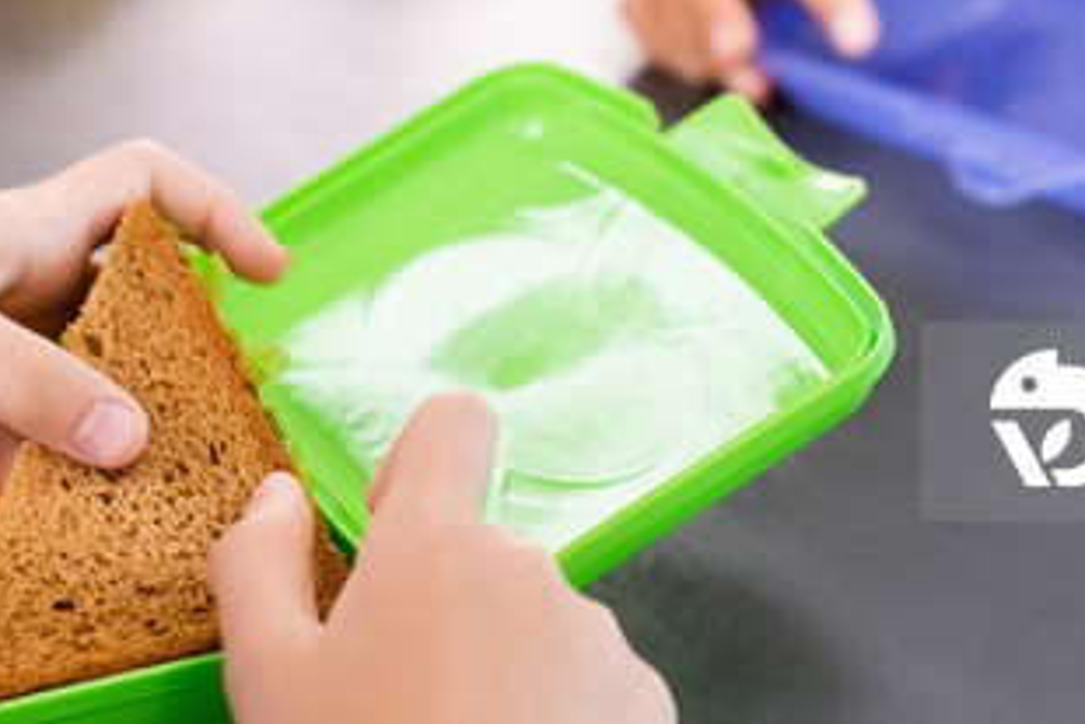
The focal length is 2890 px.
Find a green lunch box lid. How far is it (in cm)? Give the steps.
Location: (565, 309)
Edge pixels: (222, 302), (880, 309)
Span in pixels = sqrt((880 - 222)^2 + (309 - 302)^2) = 658 px
True span ≈ 14.6 cm
Distance from the camera = focal length * true span / span in pixels = 2890 * 14.6 / 658 = 64.1 cm
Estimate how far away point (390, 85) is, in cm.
77.0
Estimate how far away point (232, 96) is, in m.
0.768
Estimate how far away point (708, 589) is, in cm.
60.0
